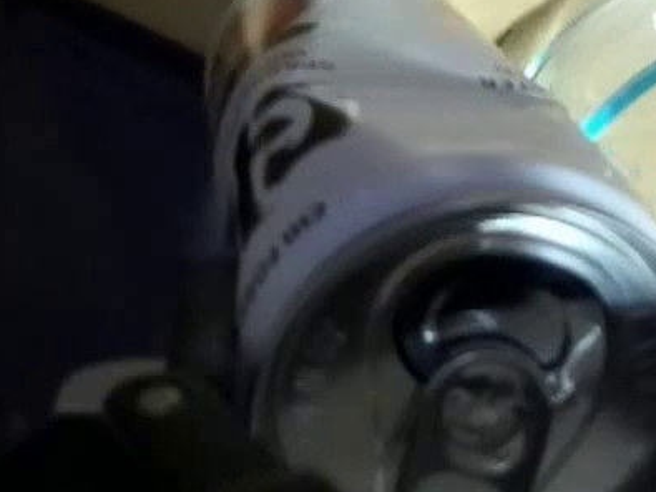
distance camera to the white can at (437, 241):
5.5 inches
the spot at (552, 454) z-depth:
5.9 inches
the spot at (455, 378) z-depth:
5.6 inches
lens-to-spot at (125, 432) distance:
4.6 inches
